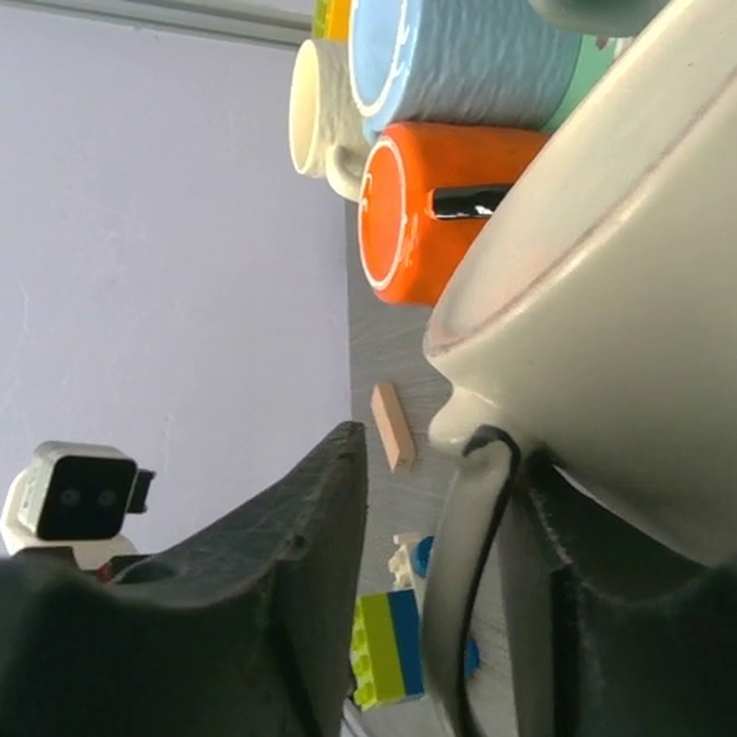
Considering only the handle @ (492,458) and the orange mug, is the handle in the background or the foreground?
the foreground
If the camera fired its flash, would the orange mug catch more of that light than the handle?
no
